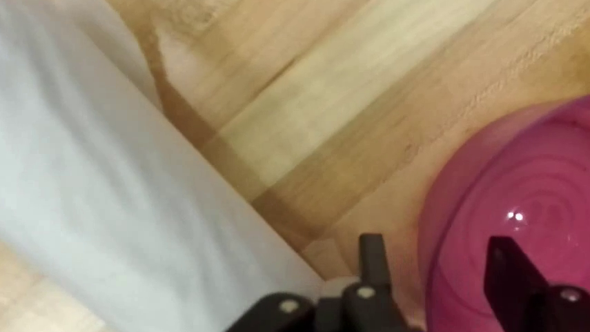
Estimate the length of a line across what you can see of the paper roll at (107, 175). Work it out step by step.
Real size ≈ 5.0 cm
Endpoints: (36, 267), (158, 111)
Size in the image = √((158 − 36)² + (267 − 111)²) = 198 px
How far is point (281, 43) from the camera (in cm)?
16.3
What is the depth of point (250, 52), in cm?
16.3
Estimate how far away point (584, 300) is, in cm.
12.4
